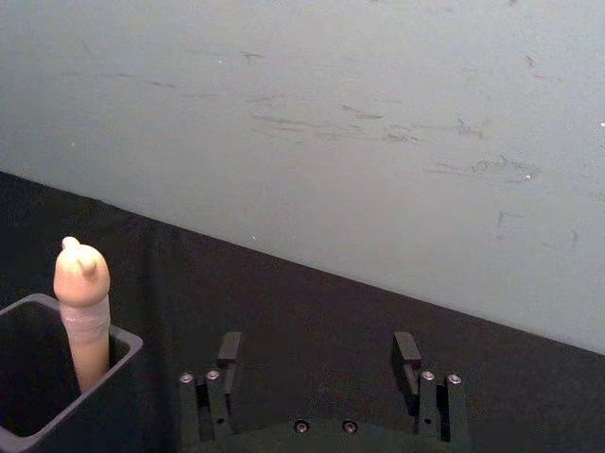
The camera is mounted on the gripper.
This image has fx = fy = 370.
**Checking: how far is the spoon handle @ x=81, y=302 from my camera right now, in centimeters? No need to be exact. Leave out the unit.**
13

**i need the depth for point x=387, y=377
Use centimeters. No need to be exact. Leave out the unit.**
31

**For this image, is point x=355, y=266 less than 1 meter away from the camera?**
yes

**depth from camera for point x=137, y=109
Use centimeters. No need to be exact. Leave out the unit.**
45

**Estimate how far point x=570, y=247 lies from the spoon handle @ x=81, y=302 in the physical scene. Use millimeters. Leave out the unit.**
376

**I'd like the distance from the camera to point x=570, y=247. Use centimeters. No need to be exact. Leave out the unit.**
33

